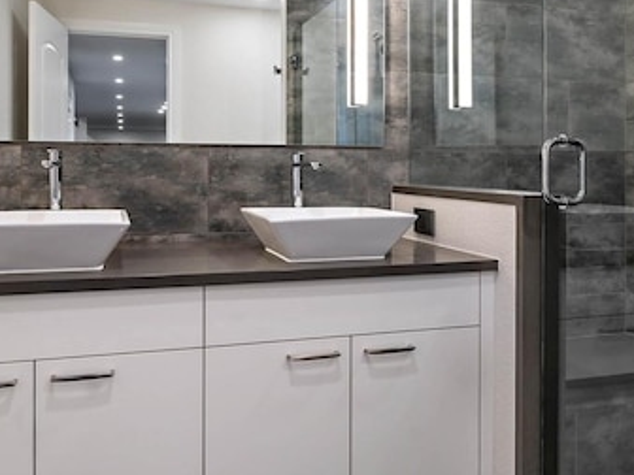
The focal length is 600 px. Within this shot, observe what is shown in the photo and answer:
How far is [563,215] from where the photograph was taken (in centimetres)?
170

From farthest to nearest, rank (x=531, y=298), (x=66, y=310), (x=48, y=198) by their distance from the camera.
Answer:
(x=48, y=198), (x=531, y=298), (x=66, y=310)

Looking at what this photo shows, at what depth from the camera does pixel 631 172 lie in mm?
1596

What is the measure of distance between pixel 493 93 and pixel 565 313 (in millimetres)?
815

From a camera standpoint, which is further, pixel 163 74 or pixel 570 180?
pixel 163 74

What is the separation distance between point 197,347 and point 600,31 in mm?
1398

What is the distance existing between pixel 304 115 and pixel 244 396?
1.10 metres

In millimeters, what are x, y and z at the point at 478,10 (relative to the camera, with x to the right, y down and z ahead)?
(594, -840, 2152)

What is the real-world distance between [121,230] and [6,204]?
74 centimetres

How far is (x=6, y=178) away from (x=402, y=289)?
1356mm

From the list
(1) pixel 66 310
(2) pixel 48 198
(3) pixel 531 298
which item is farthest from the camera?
(2) pixel 48 198

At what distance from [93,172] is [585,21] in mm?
1658

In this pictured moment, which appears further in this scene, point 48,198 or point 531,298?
point 48,198

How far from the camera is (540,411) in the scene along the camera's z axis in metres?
1.75

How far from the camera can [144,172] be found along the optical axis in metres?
2.13

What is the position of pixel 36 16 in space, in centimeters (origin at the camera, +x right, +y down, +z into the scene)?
(-97, -77, 198)

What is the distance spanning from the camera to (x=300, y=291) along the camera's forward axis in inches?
64.6

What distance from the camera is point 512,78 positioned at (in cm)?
201

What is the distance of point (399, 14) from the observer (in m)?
2.40

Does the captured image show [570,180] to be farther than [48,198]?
No

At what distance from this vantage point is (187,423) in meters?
1.58

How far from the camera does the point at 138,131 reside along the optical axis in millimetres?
2105

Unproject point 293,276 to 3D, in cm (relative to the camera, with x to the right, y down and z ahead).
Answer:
(-6, 10, 161)
